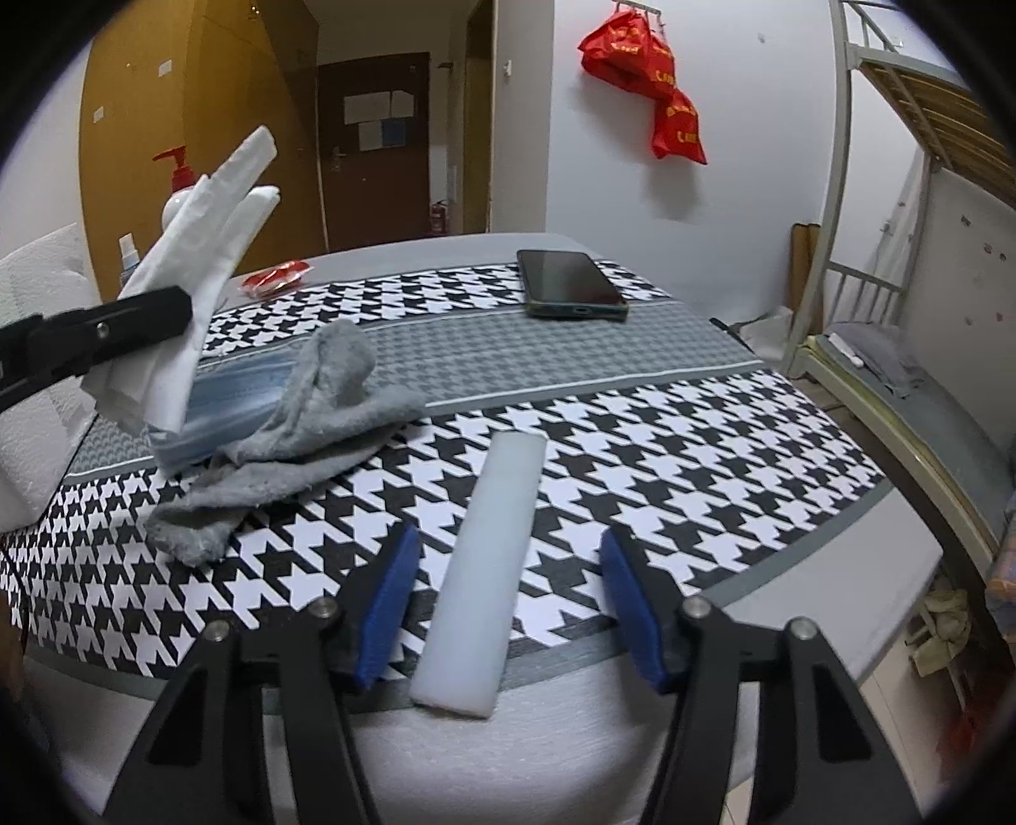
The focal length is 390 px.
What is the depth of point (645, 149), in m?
1.055
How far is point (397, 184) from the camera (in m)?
3.014
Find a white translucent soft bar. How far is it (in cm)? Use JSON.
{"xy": [460, 666], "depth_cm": 8.6}
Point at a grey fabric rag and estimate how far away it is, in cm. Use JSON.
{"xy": [326, 425], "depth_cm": 14.1}
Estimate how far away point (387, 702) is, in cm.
8.4
